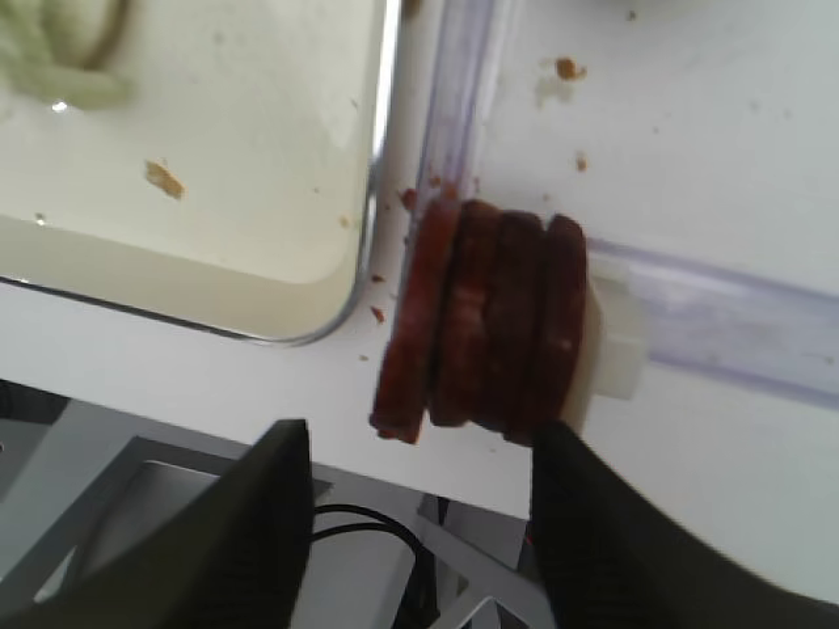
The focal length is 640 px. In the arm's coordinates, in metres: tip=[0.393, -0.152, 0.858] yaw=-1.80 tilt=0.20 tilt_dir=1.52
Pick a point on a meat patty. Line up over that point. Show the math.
Meat patty: at (462, 337)
Going straight down, the gripper lands at: (449, 378)
Offset right in the picture ≈ 0.003 m
Offset up in the picture ≈ 0.011 m
Picture right, in the arm's axes = (cos(yaw), sin(yaw)) = (cos(-1.80), sin(-1.80)) = (-0.227, -0.974)
Picture up, in the arm's axes = (-sin(yaw), cos(yaw)) = (0.974, -0.227)
Move = offset right × picture right + offset up × picture up = 0.003 × (-0.227, -0.974) + 0.011 × (0.974, -0.227) = (0.010, -0.005) m
New position = tip + move = (0.393, -0.152) + (0.010, -0.005) = (0.403, -0.157) m
Distance to move = √(0.010² + (-0.005)²) = 0.011 m
Lined up before moving (within 0.02 m)? 0.011 < 0.02, so yes
